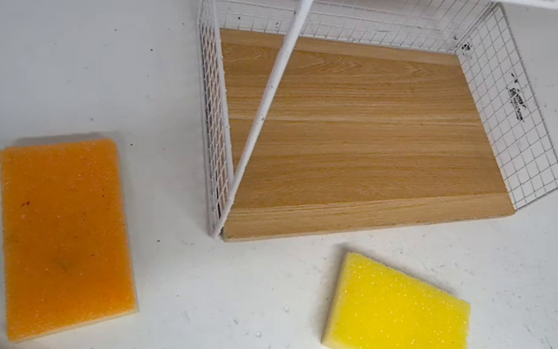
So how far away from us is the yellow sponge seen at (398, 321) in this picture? 31.2 cm
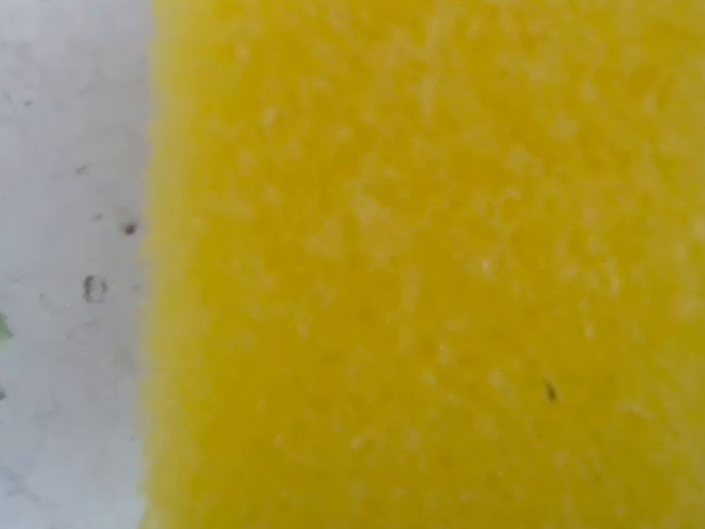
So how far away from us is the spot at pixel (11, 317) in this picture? 10.4 cm
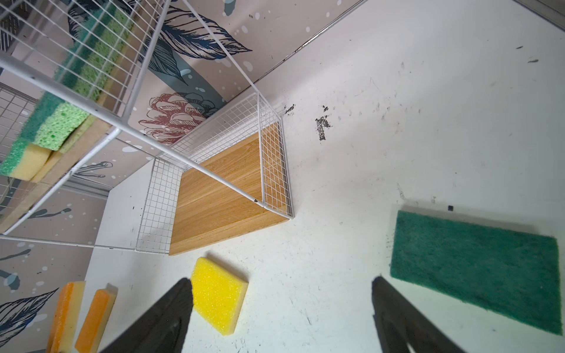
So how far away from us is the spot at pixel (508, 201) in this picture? 19.8 cm
